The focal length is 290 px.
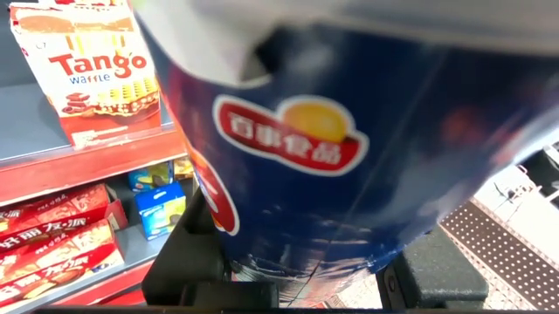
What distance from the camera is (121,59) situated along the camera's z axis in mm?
274

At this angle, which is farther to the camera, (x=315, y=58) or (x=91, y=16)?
(x=91, y=16)

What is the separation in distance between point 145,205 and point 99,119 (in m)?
0.323

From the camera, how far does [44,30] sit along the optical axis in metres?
0.229

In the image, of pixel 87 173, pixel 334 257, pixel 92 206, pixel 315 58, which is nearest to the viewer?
pixel 315 58

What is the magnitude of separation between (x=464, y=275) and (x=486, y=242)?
1.890 ft

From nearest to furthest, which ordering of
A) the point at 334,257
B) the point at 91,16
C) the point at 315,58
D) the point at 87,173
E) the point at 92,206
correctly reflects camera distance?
the point at 315,58, the point at 334,257, the point at 91,16, the point at 87,173, the point at 92,206

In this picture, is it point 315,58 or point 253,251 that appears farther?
point 253,251

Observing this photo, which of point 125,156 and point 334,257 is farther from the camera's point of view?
point 125,156

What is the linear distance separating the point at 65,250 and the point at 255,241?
60.6 centimetres

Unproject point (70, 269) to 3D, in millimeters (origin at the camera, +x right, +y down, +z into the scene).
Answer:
(-387, 215, 534)

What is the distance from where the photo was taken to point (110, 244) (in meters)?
0.550

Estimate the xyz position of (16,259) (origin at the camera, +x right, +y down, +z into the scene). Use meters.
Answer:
(-0.446, 0.180, 0.490)

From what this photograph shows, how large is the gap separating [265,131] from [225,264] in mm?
54

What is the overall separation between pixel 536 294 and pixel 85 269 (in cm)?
80.0

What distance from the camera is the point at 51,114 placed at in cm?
33.9

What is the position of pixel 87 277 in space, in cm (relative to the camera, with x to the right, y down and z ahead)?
(-38.4, 25.1, 57.9)

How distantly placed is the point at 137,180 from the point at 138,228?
4.41 inches

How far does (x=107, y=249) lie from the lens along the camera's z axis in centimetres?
55.5

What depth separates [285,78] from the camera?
37mm

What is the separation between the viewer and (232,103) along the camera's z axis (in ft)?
0.135

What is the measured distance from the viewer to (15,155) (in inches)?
11.66

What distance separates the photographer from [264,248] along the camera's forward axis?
6.8 centimetres
